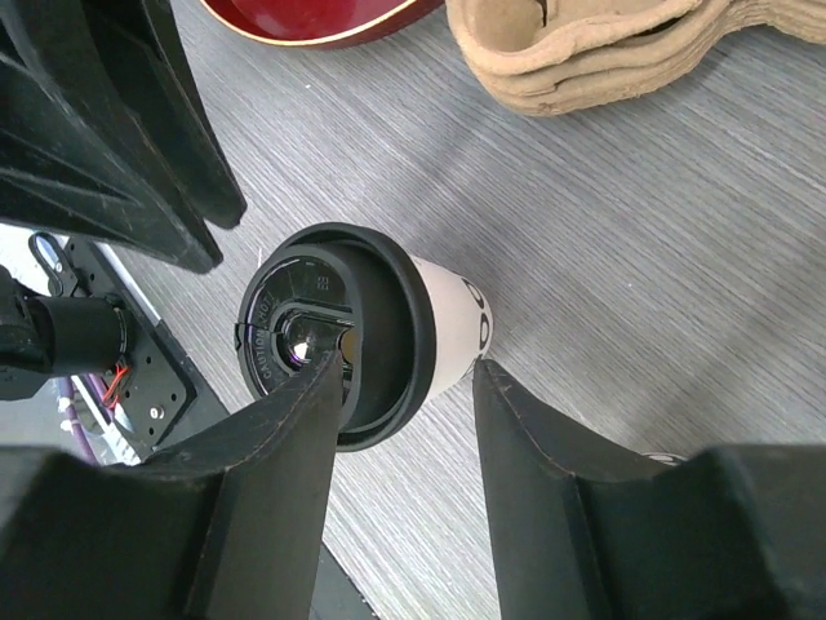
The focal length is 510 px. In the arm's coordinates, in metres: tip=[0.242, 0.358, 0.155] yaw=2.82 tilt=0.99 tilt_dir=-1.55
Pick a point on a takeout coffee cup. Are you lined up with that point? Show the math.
Takeout coffee cup: pixel (408, 323)
Going straight down, the gripper lands at: (527, 352)
Offset right in the picture ≈ -0.012 m
Offset up in the picture ≈ 0.014 m
Picture right, in the arm's axes = (cos(yaw), sin(yaw)) = (cos(2.82), sin(2.82)) = (-0.949, 0.316)
Picture up, in the arm's axes = (-sin(yaw), cos(yaw)) = (-0.316, -0.949)
Move = offset right · picture right + offset up · picture up = -0.012 · (-0.949, 0.316) + 0.014 · (-0.316, -0.949) = (0.007, -0.017) m
Target = tip + move = (0.242, 0.358) + (0.007, -0.017) = (0.249, 0.341) m
Distance to move = √(0.007² + (-0.017)²) = 0.018 m
Lined up (within 0.02 m)? 0.018 < 0.02, so yes
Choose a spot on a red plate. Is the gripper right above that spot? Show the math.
Red plate: pixel (276, 22)
Going straight down, the gripper lands at: (527, 352)
Offset right in the picture ≈ -0.165 m
Offset up in the picture ≈ 0.218 m
Picture right, in the arm's axes = (cos(yaw), sin(yaw)) = (cos(2.82), sin(2.82)) = (-0.949, 0.316)
Picture up, in the arm's axes = (-sin(yaw), cos(yaw)) = (-0.316, -0.949)
Move = offset right · picture right + offset up · picture up = -0.165 · (-0.949, 0.316) + 0.218 · (-0.316, -0.949) = (0.088, -0.259) m
Target = tip + move = (0.242, 0.358) + (0.088, -0.259) = (0.330, 0.099) m
Distance to move = √(0.088² + (-0.259)²) = 0.274 m
Lined up (within 0.02 m)? 0.274 ≥ 0.02, so no
